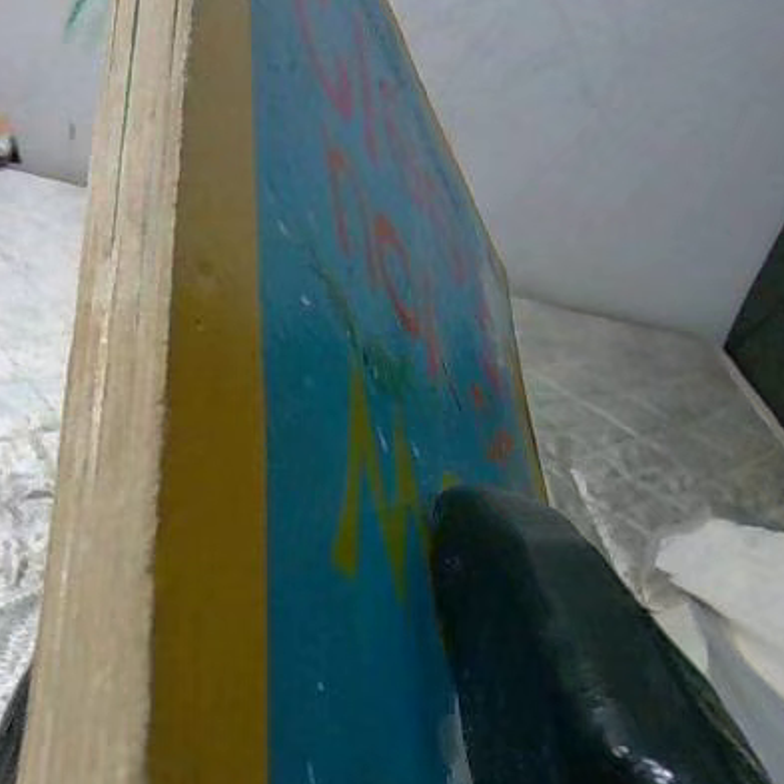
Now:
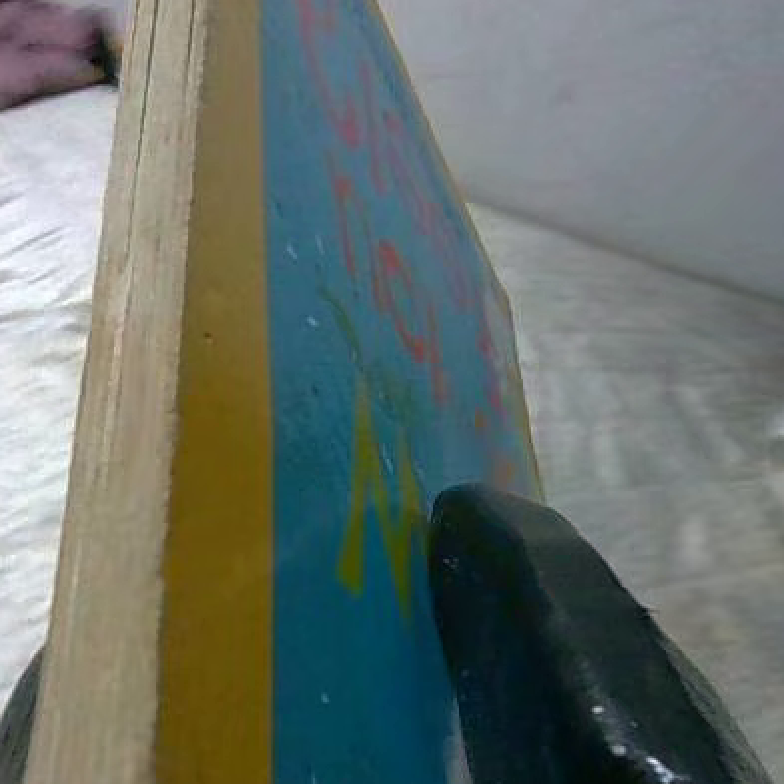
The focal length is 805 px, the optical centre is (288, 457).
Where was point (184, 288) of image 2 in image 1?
moved
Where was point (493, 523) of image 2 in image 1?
on the gripper
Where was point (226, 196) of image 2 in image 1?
moved
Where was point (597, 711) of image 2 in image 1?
on the gripper
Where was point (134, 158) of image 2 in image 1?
moved
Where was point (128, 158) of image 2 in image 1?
moved
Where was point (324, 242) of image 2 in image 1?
moved
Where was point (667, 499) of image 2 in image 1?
hidden
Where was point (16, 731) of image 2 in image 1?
on the gripper
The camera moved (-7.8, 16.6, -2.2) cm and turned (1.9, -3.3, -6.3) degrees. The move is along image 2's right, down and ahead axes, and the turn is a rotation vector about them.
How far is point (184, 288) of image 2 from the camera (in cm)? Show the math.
In image 1: it moved, so can't triangulate
Estimated depth ≈ 7.0 cm
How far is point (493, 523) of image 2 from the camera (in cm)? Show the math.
In image 1: it moves with the camera, so can't triangulate
Estimated depth ≈ 8.6 cm
